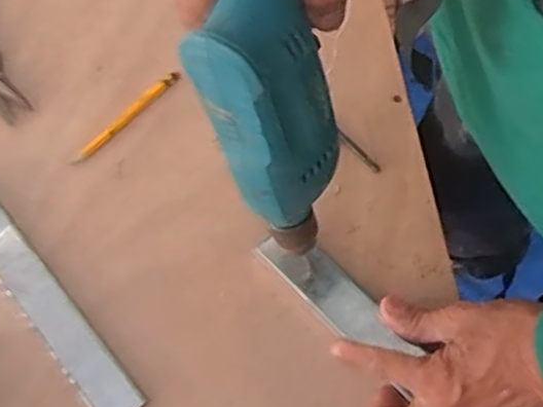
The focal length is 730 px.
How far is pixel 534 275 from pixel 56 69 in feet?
2.806

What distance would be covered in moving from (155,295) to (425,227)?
222 mm

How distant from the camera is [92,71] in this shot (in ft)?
2.205

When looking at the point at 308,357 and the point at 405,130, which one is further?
the point at 405,130

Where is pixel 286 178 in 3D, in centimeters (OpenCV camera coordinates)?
(0.9, -1.5, 43.0)

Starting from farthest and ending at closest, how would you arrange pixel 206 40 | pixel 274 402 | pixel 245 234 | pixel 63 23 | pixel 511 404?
pixel 63 23 → pixel 245 234 → pixel 274 402 → pixel 511 404 → pixel 206 40

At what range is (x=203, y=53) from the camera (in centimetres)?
35.7

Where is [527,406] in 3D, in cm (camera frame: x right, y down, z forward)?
(16.5, 13.1, 47.2)

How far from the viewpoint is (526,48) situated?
32.8 centimetres

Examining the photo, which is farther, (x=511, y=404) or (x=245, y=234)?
(x=245, y=234)

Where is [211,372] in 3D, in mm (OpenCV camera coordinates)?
(-45, 127, 552)

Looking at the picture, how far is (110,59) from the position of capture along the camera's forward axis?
672 mm

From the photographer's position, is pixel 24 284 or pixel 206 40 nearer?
pixel 206 40

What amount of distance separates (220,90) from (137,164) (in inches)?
11.13

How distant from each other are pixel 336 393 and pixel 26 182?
0.319 metres

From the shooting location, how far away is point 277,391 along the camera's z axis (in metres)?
0.545

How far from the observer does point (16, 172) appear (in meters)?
0.639

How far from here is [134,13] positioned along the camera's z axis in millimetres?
691

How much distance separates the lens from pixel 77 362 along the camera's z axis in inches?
22.17

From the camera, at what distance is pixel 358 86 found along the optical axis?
621 millimetres

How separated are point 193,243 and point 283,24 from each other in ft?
0.903

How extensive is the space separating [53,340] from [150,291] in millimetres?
83

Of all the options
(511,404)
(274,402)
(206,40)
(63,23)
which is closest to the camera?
(206,40)
